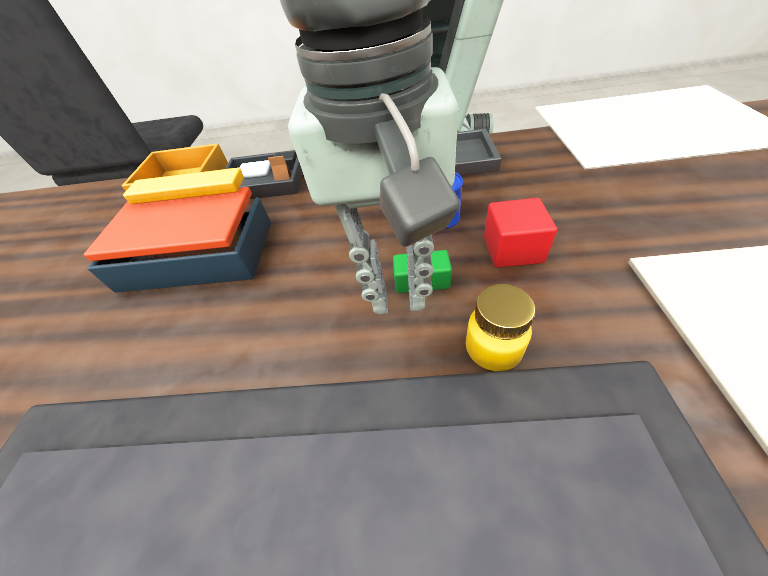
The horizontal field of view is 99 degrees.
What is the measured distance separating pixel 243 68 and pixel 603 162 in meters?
2.81

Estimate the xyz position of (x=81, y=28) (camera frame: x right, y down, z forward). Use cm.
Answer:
(-209.6, -179.8, 225.6)

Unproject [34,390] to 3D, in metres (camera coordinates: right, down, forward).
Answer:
(-0.387, 0.113, 0.360)

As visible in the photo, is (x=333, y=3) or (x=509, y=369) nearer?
(x=333, y=3)

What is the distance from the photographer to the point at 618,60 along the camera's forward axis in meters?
2.48

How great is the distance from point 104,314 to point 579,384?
0.55 metres

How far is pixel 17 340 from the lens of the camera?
16.20 inches

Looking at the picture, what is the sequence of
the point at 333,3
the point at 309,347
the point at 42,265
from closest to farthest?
1. the point at 333,3
2. the point at 309,347
3. the point at 42,265

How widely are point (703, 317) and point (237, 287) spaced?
1.699 feet

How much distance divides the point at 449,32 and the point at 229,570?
36.32 inches

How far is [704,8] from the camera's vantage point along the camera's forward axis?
2257 millimetres

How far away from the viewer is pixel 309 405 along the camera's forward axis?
295 millimetres

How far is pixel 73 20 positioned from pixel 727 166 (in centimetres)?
355.6

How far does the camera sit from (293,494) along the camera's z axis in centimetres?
24.3

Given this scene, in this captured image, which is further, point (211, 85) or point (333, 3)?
point (211, 85)

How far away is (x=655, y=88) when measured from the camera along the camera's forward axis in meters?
2.34

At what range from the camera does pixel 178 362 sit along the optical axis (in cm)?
36.3

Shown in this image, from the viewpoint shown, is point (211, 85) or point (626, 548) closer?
point (626, 548)

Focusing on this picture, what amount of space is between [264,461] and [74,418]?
8.22 inches

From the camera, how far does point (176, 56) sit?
2.39 metres

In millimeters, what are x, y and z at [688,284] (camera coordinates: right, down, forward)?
(322, -4, 344)

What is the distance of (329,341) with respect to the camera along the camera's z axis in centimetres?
35.8

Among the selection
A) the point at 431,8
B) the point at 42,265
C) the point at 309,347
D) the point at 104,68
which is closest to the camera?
the point at 309,347
